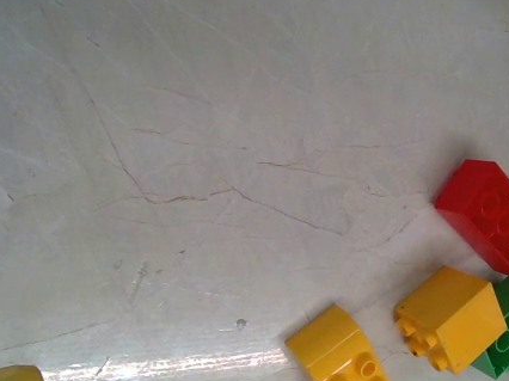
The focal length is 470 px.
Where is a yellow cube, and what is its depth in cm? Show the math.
Pixel: (449, 318)
Edges: (412, 353), (491, 285)
Size in the image = √((491 − 412)² + (353 − 285)²) = 104 px
Physical size ≈ 5.3 cm
Distance from the camera = focal length × physical size / size in the image = 470 × 5.3 / 104 = 24.0 cm
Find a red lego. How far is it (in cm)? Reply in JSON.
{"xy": [482, 204], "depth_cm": 23.0}
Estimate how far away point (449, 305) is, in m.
0.228
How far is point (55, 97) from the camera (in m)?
0.164
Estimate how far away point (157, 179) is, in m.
0.184
